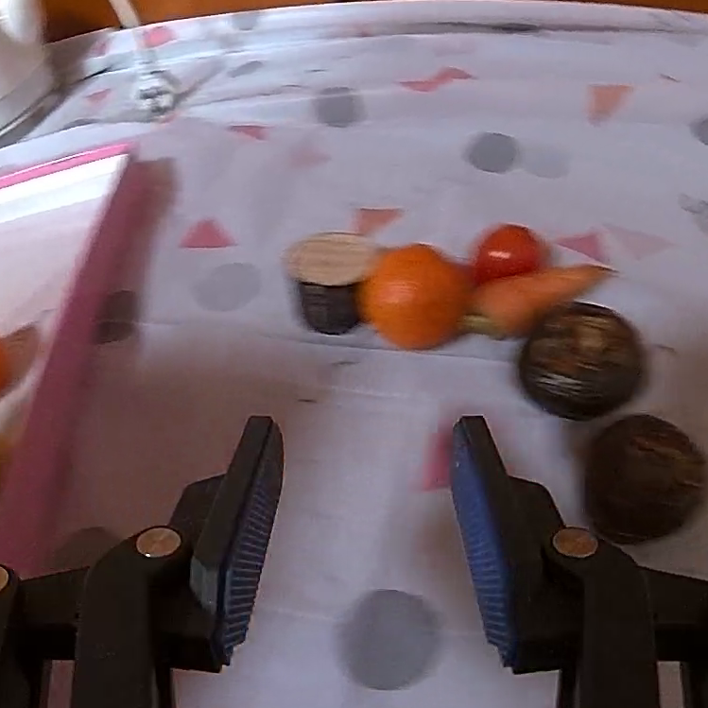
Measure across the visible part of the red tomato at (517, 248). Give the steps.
Physical span ≈ 2.9 cm
Endpoints: (474, 259), (542, 242)
Apparent span = sqrt((542 - 474)^2 + (259 - 242)^2) = 70 px
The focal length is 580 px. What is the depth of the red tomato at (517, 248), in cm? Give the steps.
Depth = focal length * physical span / apparent span = 580 * 2.9 / 70 = 24.0 cm
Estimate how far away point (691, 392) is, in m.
0.187
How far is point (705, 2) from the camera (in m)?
0.372
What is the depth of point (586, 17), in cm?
39.3
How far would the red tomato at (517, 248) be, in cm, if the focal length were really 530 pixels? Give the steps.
Depth = focal length * physical span / apparent span = 530 * 2.9 / 70 = 22.0 cm
